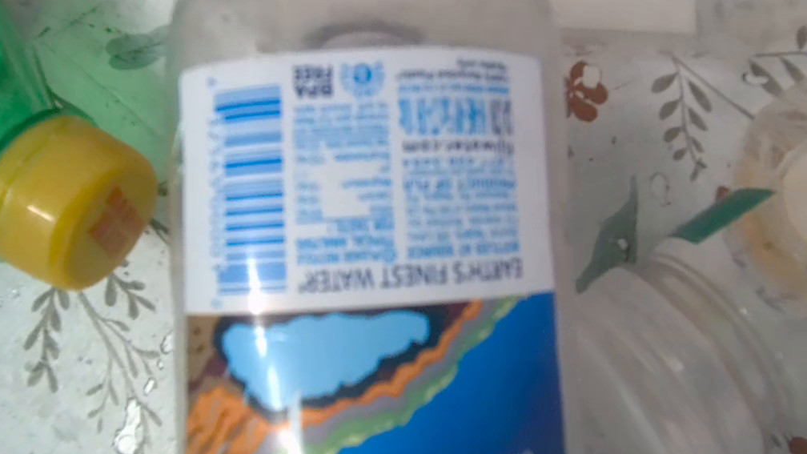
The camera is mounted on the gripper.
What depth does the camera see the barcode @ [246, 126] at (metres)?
0.063
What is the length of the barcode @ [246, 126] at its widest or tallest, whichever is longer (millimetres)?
22
